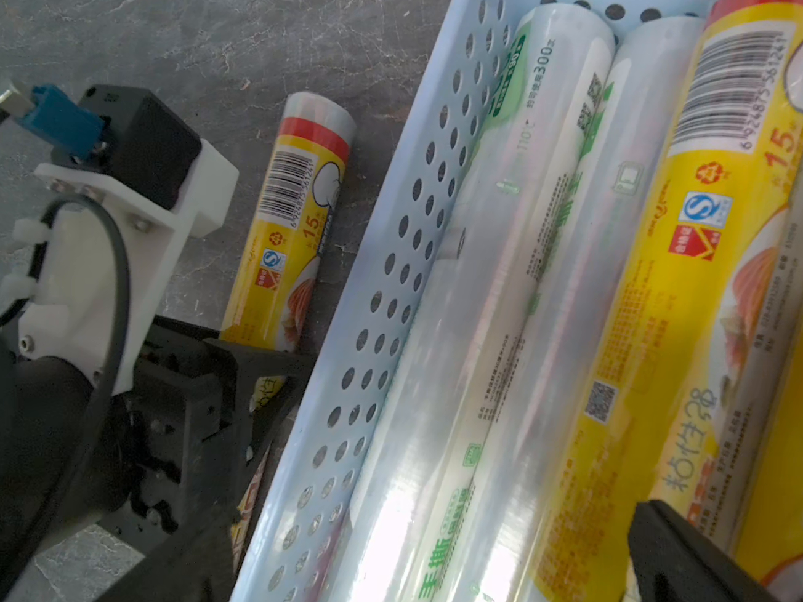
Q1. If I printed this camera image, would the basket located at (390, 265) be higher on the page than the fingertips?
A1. yes

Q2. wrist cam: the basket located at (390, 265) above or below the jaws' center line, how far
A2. up by 2.6 centimetres

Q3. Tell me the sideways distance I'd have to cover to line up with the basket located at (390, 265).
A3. left by 1.7 centimetres

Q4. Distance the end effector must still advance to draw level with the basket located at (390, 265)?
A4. 9.2 centimetres

